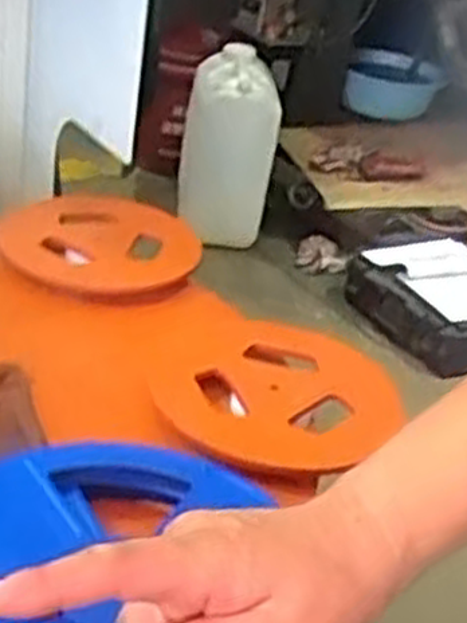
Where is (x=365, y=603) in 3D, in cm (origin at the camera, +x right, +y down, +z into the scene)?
(4.8, 10.6, 35.6)

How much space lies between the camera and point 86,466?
831mm

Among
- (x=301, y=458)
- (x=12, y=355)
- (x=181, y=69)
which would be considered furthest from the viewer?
(x=181, y=69)

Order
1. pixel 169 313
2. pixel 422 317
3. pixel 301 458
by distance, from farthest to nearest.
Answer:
pixel 422 317
pixel 169 313
pixel 301 458

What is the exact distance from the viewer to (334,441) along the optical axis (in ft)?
3.36

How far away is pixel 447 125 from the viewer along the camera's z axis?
9.406 ft

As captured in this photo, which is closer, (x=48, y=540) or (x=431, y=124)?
(x=48, y=540)

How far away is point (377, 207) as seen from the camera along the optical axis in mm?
2623

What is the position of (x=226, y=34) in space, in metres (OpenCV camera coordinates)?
(-0.025, -0.790, 2.875)

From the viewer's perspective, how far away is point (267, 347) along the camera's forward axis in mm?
1145

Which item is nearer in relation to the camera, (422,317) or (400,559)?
(400,559)

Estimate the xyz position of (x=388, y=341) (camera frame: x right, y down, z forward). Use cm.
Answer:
(35.4, 7.2, 230.6)

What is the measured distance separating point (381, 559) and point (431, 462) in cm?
4.8

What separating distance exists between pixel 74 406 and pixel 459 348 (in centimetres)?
134.1

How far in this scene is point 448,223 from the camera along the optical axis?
2.63 m

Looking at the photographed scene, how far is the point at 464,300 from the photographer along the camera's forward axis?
2.22m

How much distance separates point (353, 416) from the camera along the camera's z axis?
1.05 m

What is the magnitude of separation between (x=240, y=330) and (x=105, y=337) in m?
0.17

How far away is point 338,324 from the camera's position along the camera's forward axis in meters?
2.38

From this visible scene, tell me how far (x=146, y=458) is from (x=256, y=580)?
1.692 ft

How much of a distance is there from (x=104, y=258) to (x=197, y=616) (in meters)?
0.98

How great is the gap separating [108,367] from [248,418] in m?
0.21

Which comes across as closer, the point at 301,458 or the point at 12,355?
the point at 301,458
